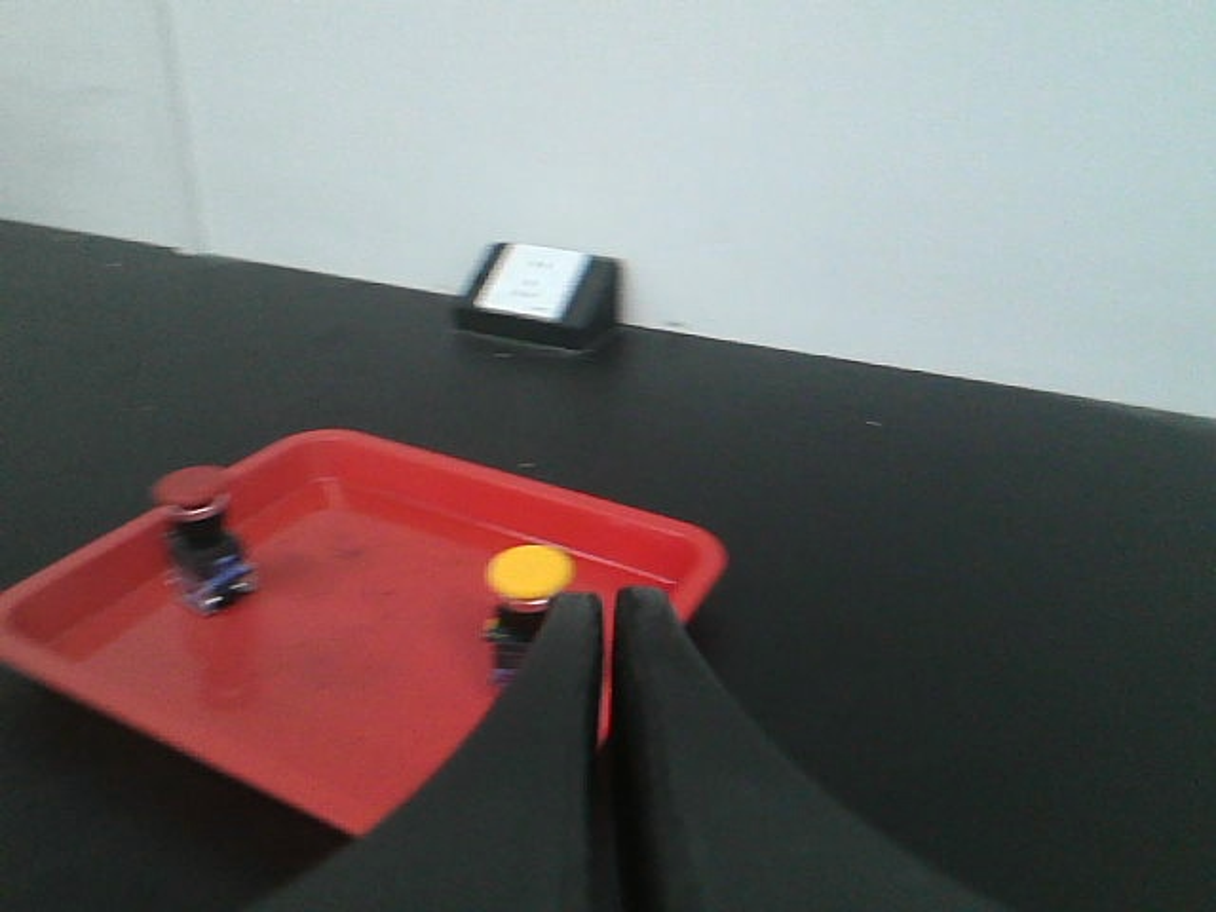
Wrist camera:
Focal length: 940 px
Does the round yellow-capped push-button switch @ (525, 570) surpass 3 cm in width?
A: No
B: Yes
B
